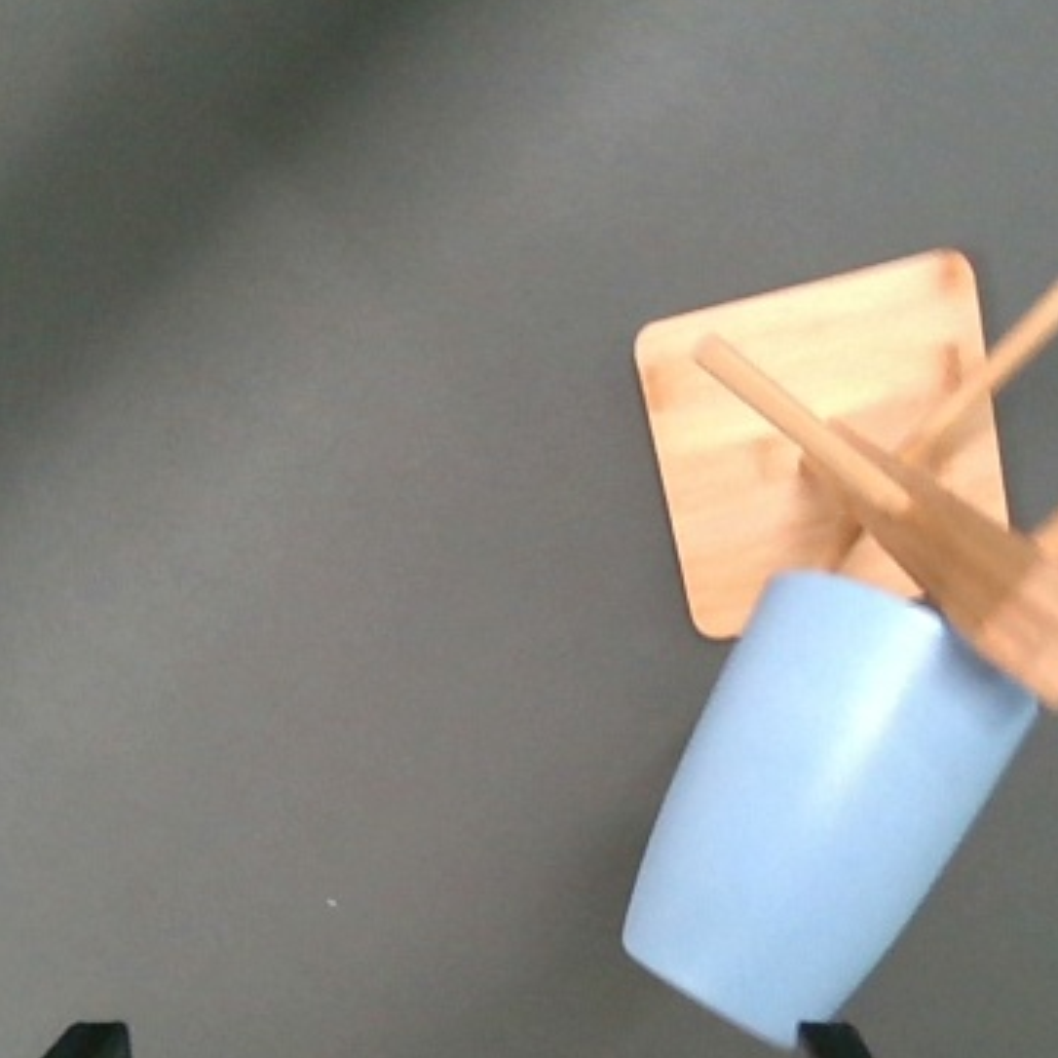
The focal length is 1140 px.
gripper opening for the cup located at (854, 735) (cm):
7.1
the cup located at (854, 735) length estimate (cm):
11.2
